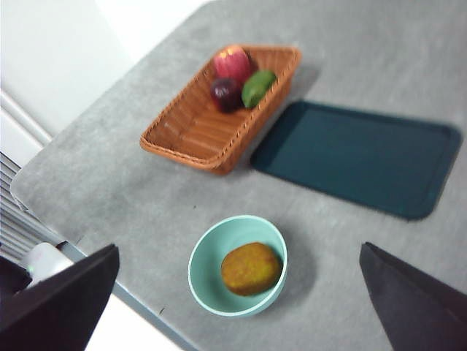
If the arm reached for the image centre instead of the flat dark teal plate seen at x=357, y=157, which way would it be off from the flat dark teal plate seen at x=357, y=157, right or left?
Left.
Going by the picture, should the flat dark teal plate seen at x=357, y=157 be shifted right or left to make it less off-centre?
Left.
